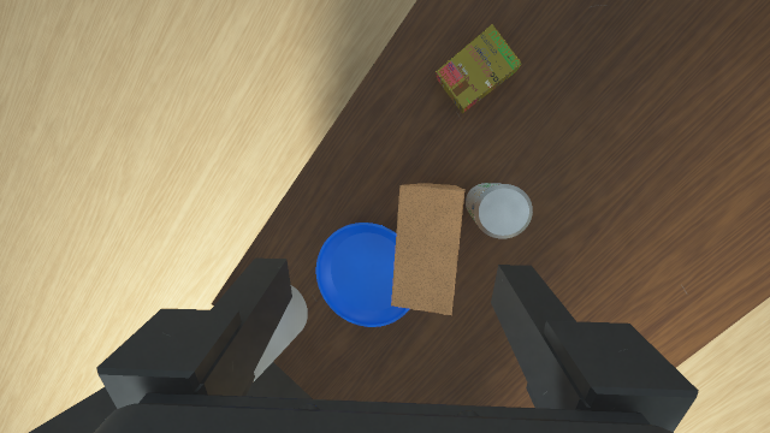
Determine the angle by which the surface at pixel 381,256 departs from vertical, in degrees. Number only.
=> 90
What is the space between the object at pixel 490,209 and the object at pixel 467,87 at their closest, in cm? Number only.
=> 10.0
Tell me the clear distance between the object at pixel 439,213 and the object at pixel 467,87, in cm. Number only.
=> 9.8
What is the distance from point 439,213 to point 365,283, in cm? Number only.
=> 28.1
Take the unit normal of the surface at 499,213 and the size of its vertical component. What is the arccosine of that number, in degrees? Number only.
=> 0
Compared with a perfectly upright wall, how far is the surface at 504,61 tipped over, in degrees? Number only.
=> 90
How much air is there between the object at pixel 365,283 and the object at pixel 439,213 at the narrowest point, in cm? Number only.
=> 1.0
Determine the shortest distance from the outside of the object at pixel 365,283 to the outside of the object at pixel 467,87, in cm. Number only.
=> 18.9
